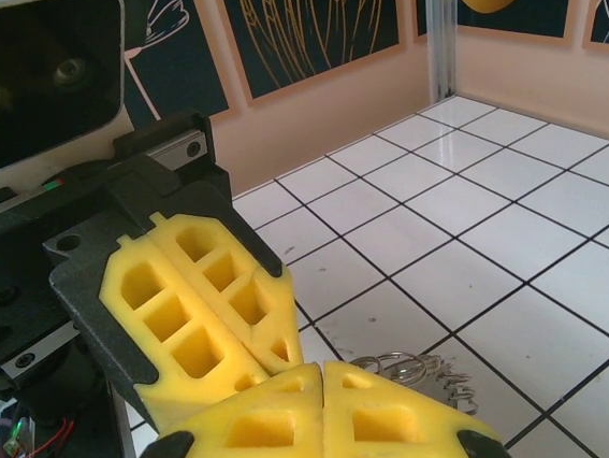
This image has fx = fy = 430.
Taking depth into account, pixel [255, 310] and pixel [526, 72] are thirty inches apart.
As far as I can tell, pixel [526, 72] is twenty-eight inches from the camera.
Pixel [344, 401] sits three inches from the camera.
The distance between the lens and pixel [182, 359] is four inches.
The z-distance from the camera to pixel [78, 83] is four inches.
